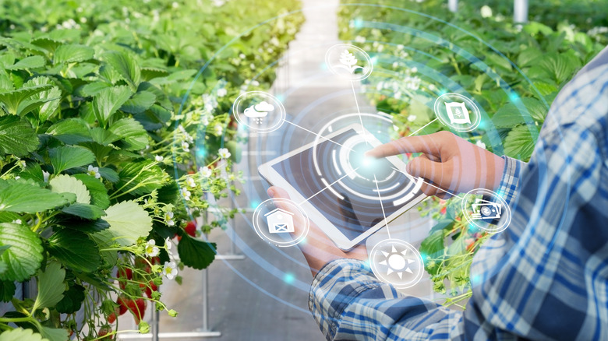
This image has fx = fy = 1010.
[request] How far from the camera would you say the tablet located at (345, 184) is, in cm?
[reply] 139.3 centimetres
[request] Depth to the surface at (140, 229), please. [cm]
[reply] 153.8 centimetres
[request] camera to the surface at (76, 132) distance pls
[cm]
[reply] 172.4 centimetres
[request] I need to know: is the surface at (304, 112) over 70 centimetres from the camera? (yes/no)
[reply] Yes
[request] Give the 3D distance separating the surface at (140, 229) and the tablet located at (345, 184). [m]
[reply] 0.345 metres
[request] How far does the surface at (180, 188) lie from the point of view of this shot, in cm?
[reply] 183.3 centimetres
